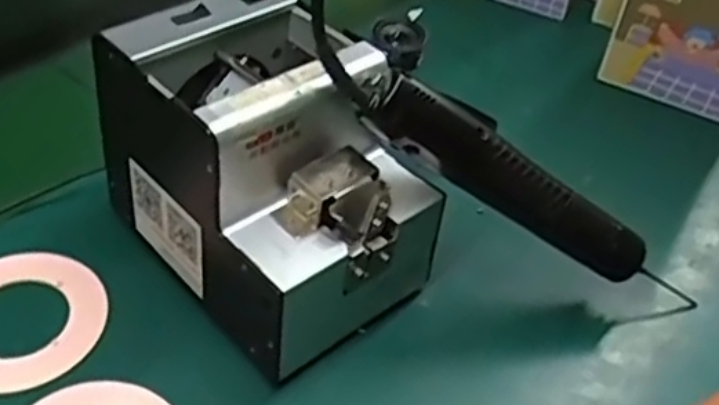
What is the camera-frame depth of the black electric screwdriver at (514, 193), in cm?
47.9
